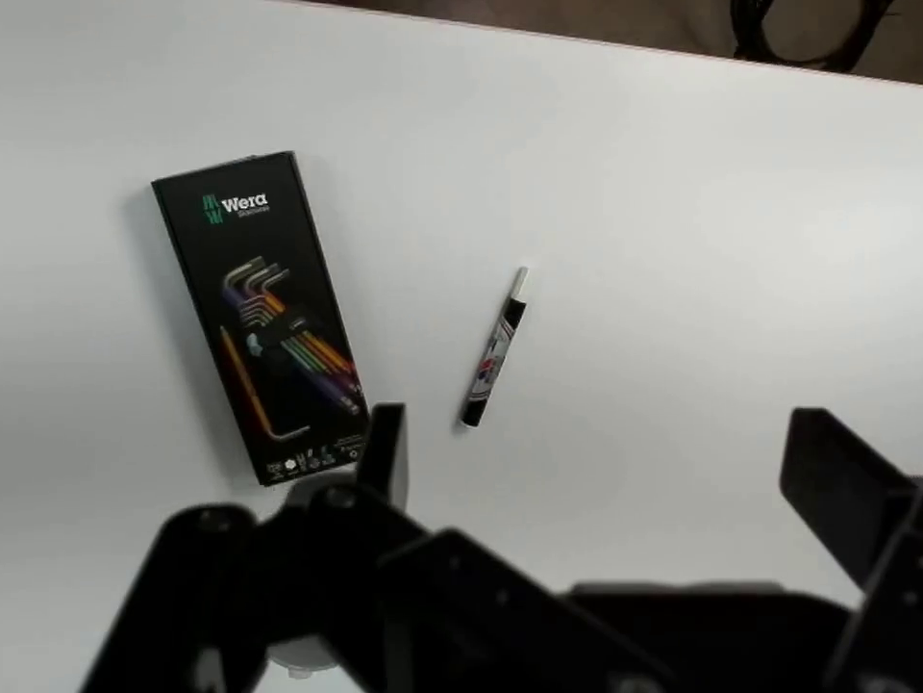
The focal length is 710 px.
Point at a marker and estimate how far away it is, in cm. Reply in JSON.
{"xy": [513, 309], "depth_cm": 58.4}
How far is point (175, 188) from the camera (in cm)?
47.9
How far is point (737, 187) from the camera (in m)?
0.60
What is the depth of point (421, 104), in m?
0.53
